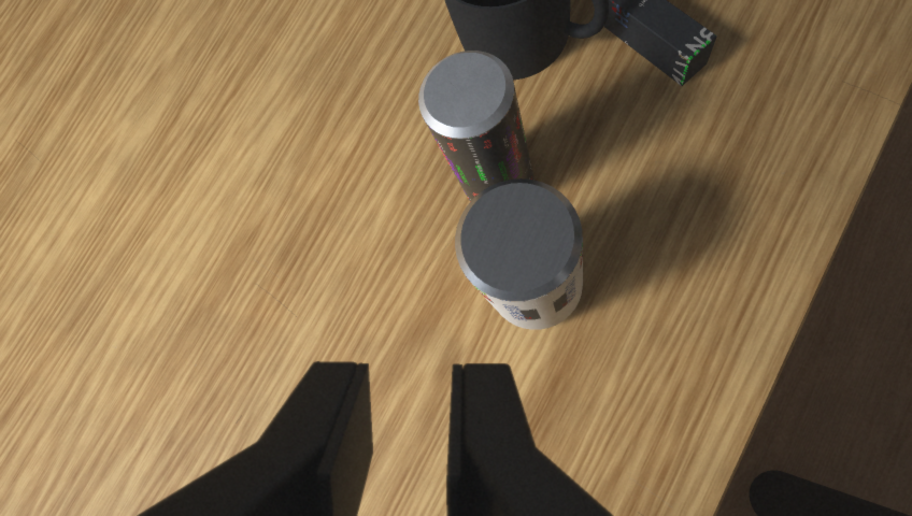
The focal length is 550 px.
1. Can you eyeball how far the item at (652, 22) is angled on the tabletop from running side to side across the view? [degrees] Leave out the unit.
49
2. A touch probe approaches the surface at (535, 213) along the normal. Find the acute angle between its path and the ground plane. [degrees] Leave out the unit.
90
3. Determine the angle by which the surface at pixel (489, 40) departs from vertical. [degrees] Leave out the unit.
1
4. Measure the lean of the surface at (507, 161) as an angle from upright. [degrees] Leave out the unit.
0
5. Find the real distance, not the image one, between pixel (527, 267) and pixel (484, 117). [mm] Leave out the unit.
82
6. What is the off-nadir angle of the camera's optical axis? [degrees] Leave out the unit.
19
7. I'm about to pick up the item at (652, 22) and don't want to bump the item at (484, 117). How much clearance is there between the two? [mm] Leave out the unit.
120
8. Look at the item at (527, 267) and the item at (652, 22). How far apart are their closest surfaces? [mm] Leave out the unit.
151
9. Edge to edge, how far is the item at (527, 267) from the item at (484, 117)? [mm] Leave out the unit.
24
